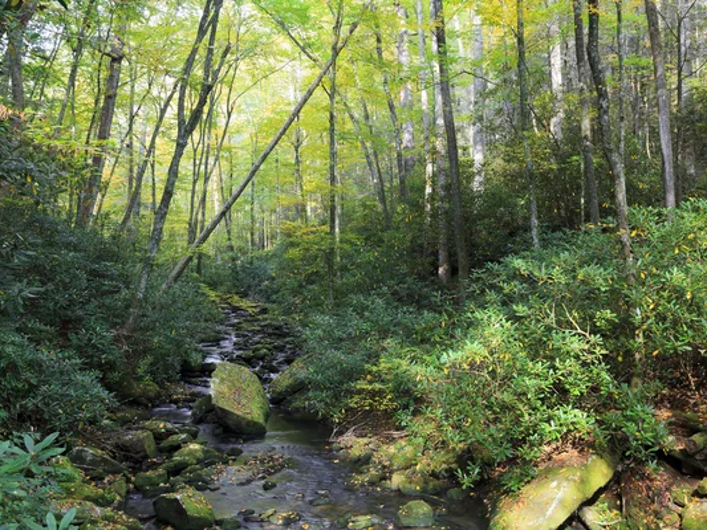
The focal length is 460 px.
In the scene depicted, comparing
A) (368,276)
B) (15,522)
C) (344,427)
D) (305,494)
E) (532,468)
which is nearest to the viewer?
(15,522)

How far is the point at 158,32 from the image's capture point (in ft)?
42.4

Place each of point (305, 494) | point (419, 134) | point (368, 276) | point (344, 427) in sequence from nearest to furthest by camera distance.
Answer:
1. point (305, 494)
2. point (344, 427)
3. point (368, 276)
4. point (419, 134)

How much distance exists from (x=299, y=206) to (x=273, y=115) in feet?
15.9

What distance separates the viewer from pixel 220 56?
16.2 m

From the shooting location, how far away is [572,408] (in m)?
4.97

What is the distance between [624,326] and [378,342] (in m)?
4.17

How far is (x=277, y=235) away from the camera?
3336 cm

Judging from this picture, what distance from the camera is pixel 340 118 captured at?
16621mm

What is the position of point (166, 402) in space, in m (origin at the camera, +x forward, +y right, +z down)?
(9.42, -3.80, 2.80)

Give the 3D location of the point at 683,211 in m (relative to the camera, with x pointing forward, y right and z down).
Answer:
(5.57, 4.14, -0.67)

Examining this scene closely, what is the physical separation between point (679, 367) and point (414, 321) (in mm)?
4155

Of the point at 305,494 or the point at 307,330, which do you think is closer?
the point at 305,494

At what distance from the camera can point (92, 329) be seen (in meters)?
8.06

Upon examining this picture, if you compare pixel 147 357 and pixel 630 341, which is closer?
pixel 630 341

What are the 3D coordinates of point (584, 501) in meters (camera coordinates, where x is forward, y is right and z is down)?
(4.52, 2.33, 2.39)

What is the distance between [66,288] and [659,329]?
8.91 meters

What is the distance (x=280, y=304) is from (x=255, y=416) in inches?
265

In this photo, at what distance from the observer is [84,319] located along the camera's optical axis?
8.15 metres

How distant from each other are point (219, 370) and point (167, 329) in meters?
1.63

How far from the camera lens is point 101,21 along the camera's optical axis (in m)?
9.16

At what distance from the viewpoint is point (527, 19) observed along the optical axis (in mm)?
10263

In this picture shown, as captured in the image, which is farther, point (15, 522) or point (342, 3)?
point (342, 3)
